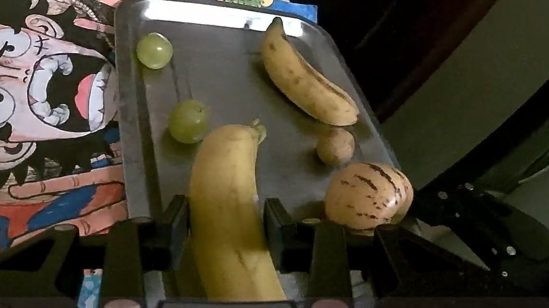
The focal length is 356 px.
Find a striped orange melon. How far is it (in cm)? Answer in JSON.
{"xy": [366, 195], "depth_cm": 18.5}
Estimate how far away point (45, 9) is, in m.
0.250
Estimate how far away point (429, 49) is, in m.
0.741
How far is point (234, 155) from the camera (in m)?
0.162
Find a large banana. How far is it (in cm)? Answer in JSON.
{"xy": [228, 200], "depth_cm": 14.9}
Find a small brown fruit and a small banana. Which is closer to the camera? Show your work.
Small brown fruit: pixel (336, 148), depth ~ 23.8 cm
Small banana: pixel (304, 81), depth ~ 26.4 cm
Comparison: 23.8 < 26.4
Answer: small brown fruit
